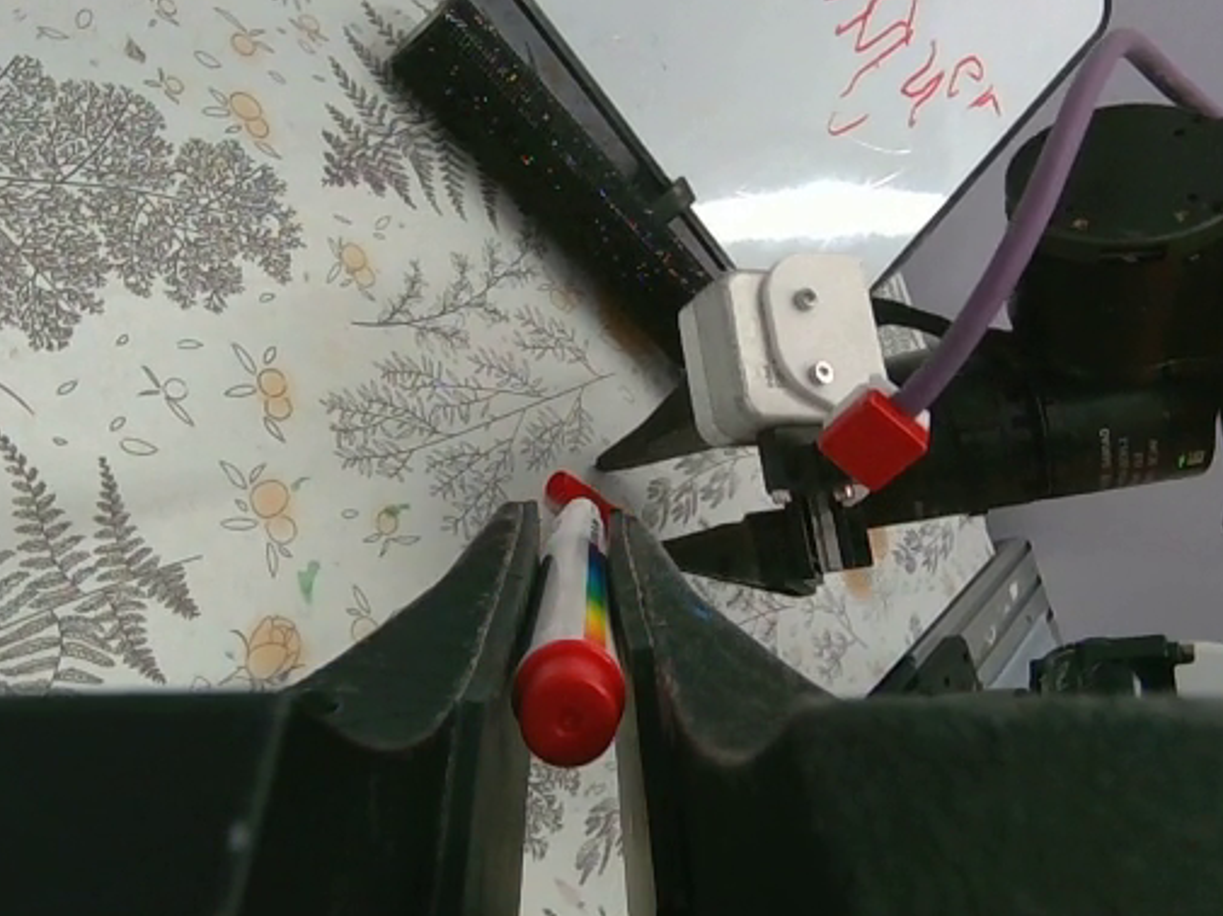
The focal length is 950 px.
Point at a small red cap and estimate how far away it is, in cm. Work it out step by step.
Position in the image: (570, 691)
Opposite edges: (569, 640), (569, 766)
Apparent size = 766 - 640 = 126 px
True size ≈ 1.1 cm
Distance = focal length * true size / apparent size = 950 * 1.1 / 126 = 8.3 cm
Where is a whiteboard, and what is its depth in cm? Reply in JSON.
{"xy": [824, 13], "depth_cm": 46.4}
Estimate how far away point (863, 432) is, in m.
0.22
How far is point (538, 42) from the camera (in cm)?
44.9
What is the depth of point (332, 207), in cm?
33.0
